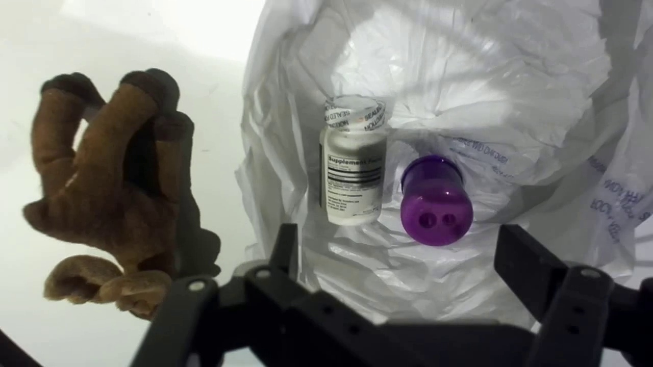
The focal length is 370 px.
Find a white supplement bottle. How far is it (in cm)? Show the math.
Position in the image: (352, 135)
Edge pixels: (353, 95), (353, 225)
Apparent size = 225 - 95 = 130 px
Actual size ≈ 8.9 cm
Depth = focal length * actual size / apparent size = 370 * 8.9 / 130 = 25.3 cm
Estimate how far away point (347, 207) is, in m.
0.254
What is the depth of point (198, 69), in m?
0.275
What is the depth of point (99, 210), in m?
0.245
